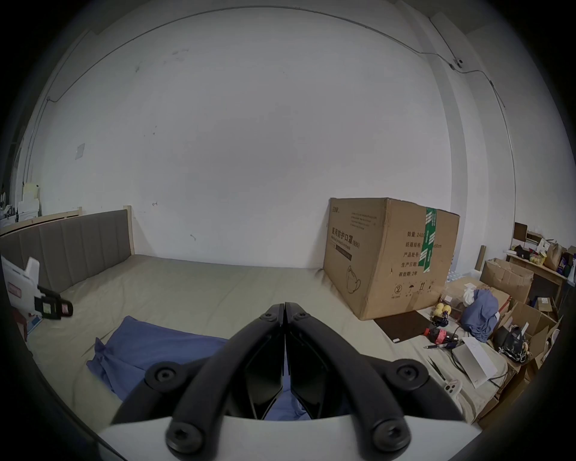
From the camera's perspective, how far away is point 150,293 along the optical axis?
0.590 m

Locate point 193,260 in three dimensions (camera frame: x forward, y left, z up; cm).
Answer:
(108.9, 67.4, -20.7)

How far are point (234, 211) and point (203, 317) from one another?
69.6 centimetres

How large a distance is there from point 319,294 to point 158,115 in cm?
166.4

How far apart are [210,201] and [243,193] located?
22.8cm

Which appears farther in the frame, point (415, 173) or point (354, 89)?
point (415, 173)

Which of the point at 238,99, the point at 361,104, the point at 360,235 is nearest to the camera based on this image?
the point at 360,235

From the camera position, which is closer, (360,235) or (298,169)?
(360,235)

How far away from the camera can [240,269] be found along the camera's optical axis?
3.373 ft

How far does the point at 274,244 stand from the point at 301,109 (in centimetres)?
95.6

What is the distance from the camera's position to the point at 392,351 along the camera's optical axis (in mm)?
408

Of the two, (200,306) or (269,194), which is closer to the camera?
(200,306)

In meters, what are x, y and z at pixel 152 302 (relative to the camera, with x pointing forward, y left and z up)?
(0.532, 0.576, -0.302)

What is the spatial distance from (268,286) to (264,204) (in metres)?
0.513

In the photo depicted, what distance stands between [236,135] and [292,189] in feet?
1.693

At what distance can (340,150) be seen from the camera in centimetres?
106.2

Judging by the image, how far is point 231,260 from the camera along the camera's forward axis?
1.113 metres

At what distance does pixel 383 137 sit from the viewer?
106.8cm

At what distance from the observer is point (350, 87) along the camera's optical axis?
971mm

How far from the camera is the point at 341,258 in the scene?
2.887 ft

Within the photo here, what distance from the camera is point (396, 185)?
1149 millimetres

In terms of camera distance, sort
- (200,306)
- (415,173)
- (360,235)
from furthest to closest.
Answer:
(415,173) > (360,235) > (200,306)

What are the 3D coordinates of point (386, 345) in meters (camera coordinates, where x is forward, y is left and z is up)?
(0.436, -0.340, -0.395)
